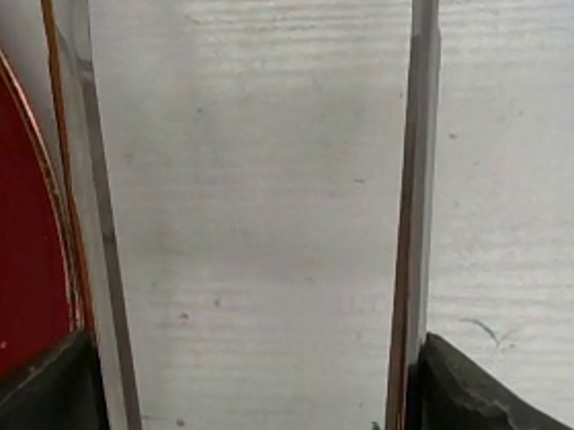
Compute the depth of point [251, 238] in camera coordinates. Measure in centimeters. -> 23.6cm
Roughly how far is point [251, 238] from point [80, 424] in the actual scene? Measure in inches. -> 4.4in
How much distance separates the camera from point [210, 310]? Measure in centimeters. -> 24.0cm
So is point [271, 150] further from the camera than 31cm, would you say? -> No
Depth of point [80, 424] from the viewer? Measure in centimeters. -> 13.1cm
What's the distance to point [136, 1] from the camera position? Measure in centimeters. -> 22.6cm
